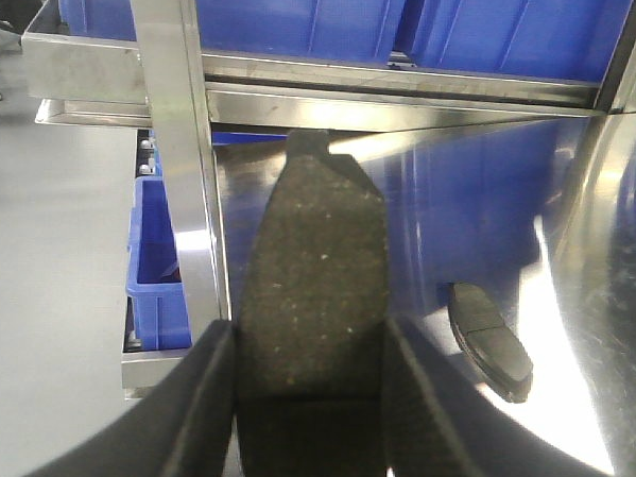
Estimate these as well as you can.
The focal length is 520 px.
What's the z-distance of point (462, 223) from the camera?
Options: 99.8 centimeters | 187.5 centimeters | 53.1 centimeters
53.1 centimeters

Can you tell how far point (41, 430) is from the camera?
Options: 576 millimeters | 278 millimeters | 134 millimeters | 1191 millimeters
1191 millimeters

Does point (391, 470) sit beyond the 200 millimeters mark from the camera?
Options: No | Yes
No

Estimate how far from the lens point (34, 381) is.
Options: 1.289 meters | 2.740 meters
1.289 meters

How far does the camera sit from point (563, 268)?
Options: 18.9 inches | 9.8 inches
18.9 inches

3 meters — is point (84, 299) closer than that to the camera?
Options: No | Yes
Yes

